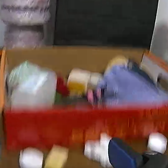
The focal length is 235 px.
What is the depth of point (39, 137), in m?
0.293
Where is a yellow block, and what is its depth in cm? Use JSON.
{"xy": [56, 160], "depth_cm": 28.2}
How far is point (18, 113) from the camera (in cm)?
27.0
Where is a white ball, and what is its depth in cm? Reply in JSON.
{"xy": [30, 161], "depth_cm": 27.4}
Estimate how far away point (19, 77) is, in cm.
40.6
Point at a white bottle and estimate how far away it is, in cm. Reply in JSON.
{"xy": [96, 151], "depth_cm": 29.5}
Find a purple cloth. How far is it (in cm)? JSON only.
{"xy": [132, 87], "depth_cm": 37.7}
